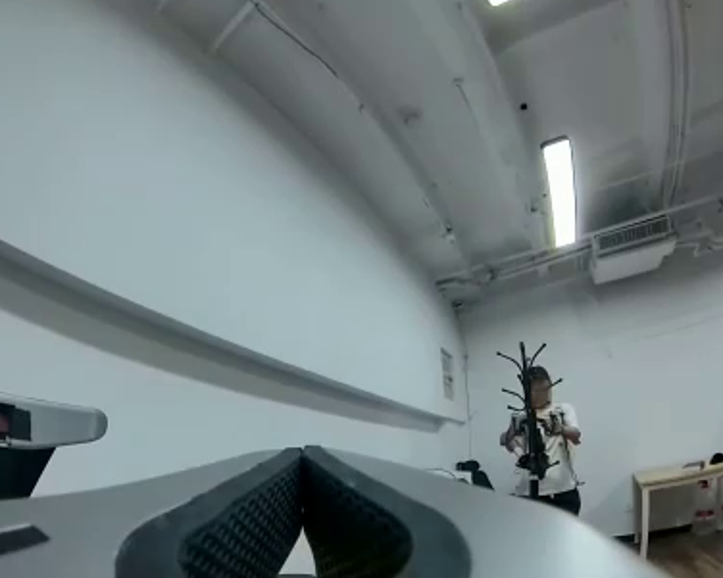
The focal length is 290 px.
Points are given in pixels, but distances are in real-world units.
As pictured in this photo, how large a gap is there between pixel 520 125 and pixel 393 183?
1209 millimetres

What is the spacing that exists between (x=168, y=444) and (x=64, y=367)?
1.521 feet

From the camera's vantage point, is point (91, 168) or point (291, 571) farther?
point (291, 571)

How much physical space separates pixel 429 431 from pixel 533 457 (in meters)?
1.527

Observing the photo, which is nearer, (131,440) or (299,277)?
(131,440)

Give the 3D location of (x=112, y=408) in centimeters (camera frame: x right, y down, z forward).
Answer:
(-81.7, 40.0, 69.9)

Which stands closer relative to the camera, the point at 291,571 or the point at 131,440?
the point at 131,440

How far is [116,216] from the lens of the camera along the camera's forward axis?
0.772 meters

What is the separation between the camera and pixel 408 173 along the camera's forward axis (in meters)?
2.240

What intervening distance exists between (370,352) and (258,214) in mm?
1113

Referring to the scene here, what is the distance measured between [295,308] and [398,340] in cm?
115.4

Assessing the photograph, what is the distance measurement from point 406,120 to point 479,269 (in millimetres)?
1993

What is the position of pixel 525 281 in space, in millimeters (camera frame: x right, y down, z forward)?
(2270, -122, 3895)

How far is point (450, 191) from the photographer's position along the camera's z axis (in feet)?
9.059

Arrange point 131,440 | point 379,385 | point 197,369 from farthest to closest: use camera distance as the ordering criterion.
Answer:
point 379,385 > point 197,369 > point 131,440

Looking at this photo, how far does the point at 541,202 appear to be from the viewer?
2.898 meters

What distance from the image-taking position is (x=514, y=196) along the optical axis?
2803 mm

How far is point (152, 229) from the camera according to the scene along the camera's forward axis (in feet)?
2.899

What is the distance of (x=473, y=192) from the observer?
9.102 feet

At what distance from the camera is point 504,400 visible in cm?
344.2

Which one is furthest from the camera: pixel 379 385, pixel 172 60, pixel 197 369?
pixel 379 385

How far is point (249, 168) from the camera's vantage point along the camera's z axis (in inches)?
55.98

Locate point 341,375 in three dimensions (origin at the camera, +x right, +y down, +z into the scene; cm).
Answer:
(-10.4, 48.3, 158.1)
